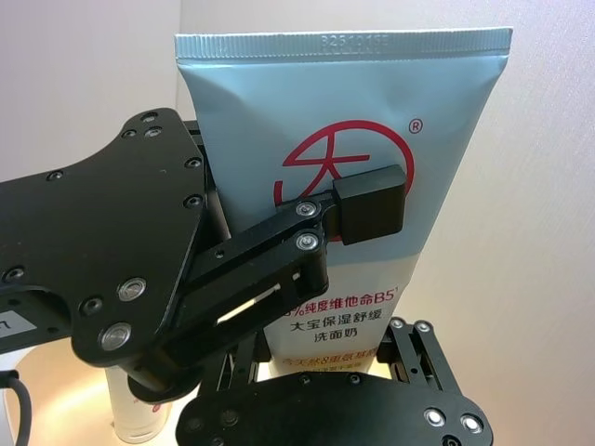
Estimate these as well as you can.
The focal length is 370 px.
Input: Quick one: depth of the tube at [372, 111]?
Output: Somewhere near 0.086 meters.
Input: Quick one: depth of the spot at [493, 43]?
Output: Somewhere near 0.078 meters.
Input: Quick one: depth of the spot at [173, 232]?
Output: Somewhere near 0.085 meters.
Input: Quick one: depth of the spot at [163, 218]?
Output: Somewhere near 0.089 meters.
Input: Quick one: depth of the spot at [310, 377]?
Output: Somewhere near 0.123 meters.
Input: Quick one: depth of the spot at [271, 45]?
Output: Somewhere near 0.075 meters.
